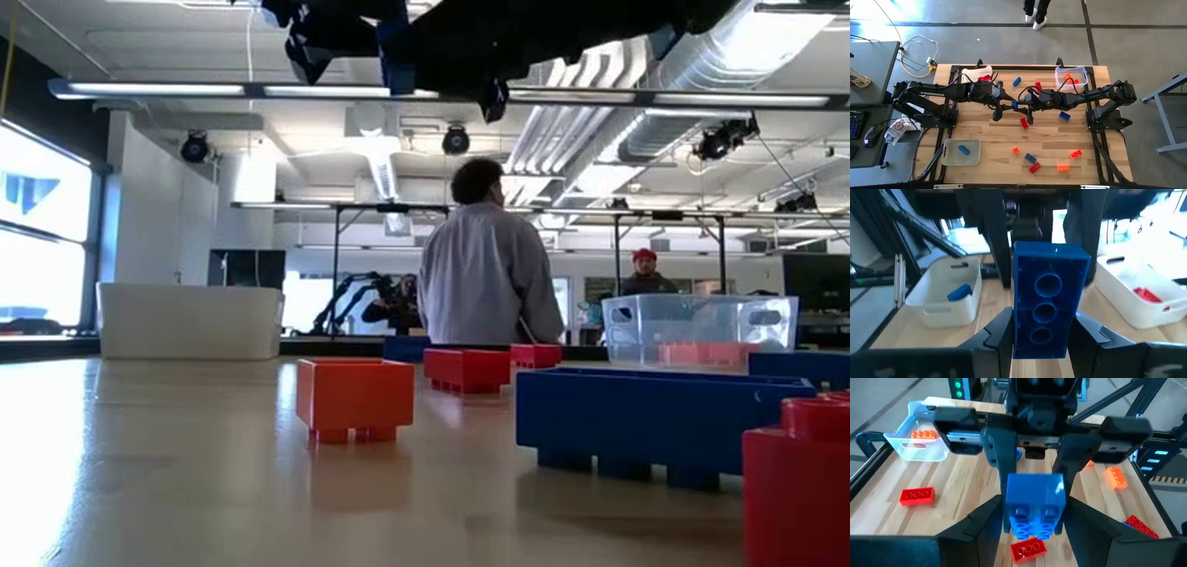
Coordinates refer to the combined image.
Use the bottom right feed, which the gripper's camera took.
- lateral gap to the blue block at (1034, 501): left by 0.3 centimeters
